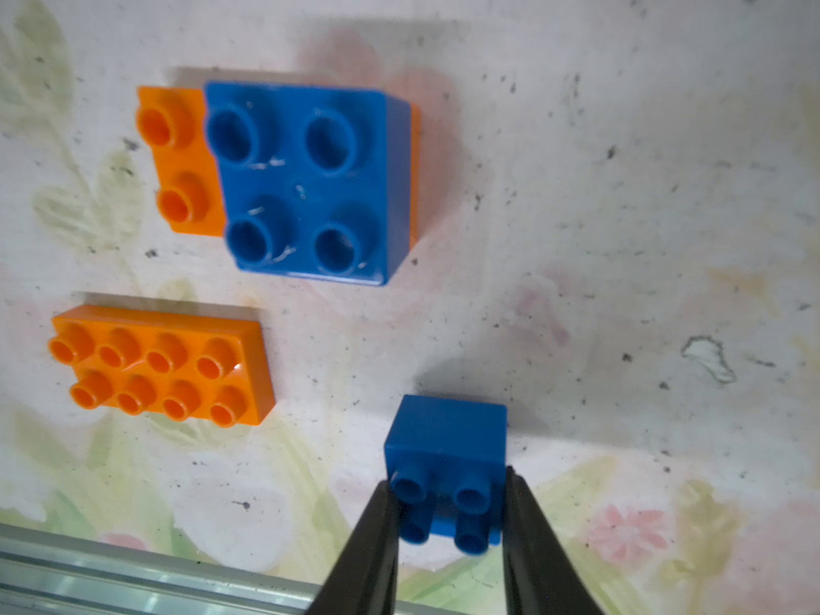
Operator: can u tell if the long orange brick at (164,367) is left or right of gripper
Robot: left
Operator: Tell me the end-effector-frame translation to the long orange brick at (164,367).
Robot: left: 0.087m / up: 0.024m / forward: 0.022m
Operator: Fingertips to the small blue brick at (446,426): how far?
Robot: roughly 0.019m
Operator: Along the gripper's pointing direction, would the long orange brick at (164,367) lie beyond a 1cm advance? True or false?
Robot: true
